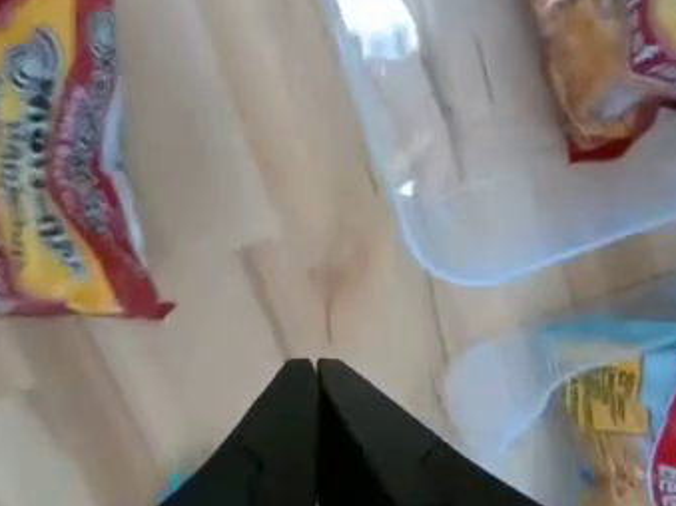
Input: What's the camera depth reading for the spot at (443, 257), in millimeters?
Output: Roughly 302 millimeters from the viewpoint.
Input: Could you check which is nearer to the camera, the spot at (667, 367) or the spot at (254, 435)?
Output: The spot at (254, 435), by the look of it.
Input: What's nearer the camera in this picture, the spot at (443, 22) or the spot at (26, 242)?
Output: The spot at (26, 242).
